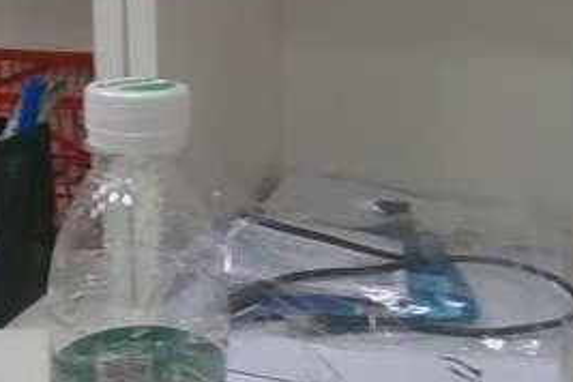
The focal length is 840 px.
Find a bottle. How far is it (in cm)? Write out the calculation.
Pixel: (136, 288)
Edges: (50, 280), (224, 280)
Apparent span = 224 - 50 = 174 px
Real span ≈ 5.6 cm
Distance = focal length · real span / apparent span = 840 · 5.6 / 174 = 27.0 cm
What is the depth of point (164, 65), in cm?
47.4
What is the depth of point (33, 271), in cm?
51.9
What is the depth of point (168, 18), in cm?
47.3
